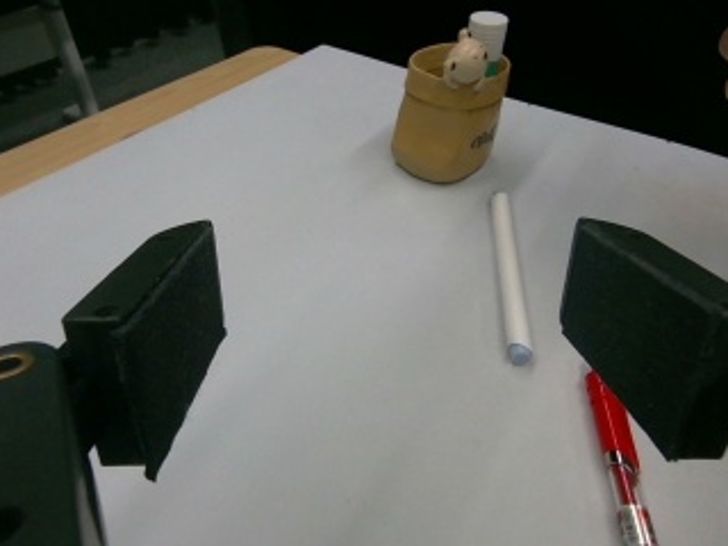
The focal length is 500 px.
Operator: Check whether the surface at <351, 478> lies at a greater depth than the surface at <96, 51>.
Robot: No
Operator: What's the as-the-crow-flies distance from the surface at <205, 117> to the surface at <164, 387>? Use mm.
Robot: 413 millimetres
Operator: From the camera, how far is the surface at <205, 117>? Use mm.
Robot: 446 millimetres
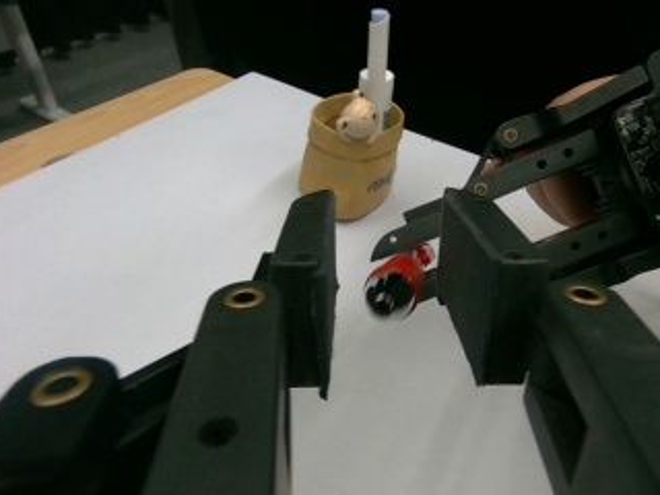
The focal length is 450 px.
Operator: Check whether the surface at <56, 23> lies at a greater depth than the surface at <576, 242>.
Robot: Yes
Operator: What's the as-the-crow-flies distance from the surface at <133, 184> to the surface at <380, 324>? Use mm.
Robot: 249 millimetres
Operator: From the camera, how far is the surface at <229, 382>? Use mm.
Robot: 63 millimetres
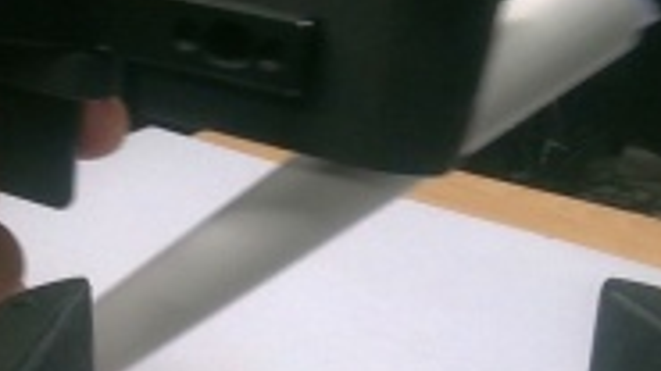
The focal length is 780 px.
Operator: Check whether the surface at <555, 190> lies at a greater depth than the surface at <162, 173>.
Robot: Yes
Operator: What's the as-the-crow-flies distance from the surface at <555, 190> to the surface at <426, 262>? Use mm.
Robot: 1657 millimetres
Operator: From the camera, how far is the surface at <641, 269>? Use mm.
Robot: 440 millimetres
